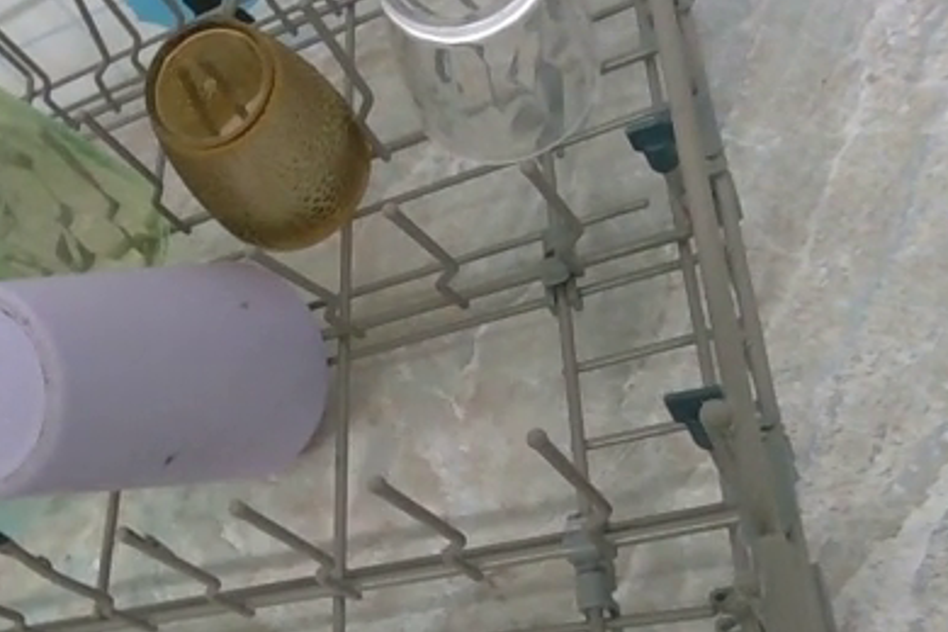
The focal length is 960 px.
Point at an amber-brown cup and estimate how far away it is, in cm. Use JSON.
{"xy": [258, 134], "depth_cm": 32.7}
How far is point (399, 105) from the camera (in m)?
0.466
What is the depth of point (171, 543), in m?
0.414
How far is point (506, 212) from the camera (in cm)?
40.6
